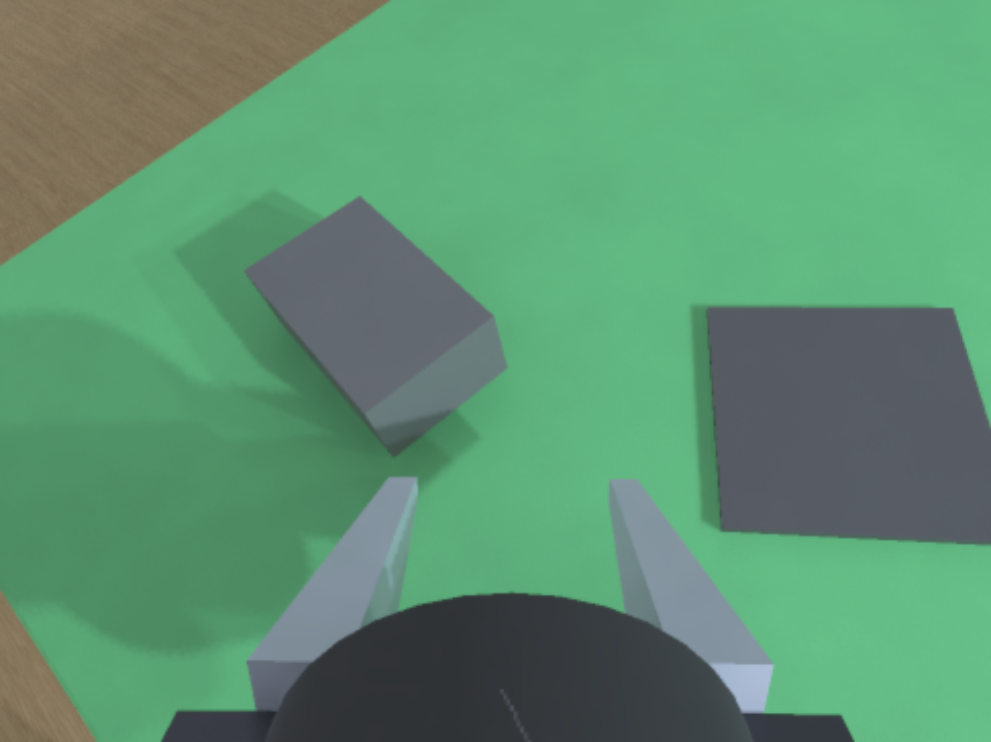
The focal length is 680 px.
Q: Estimate the sideways and vertical offset of the block near (380, 323) from the gripper's line of sight. Measure in centimeters. Format: JSON Count left and down as positive.
A: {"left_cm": 4.0, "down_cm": -2.5}
Q: I need the approach-axis distance from the fingertips to the block near (380, 323). Measure in centimeters. Format: JSON
A: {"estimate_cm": 5.0}
Q: The tile near (855, 427) — how far ahead of the fingertips along the approach axis, in centimeters? Format: JSON
A: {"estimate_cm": 3.0}
Q: How far are the gripper fingertips from pixel (753, 182), in centimeters? Format: JSON
A: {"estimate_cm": 16.1}
Q: From the fingertips, how far forward (along the gripper axis) is pixel (164, 386), in centimeters? Format: JSON
A: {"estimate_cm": 7.4}
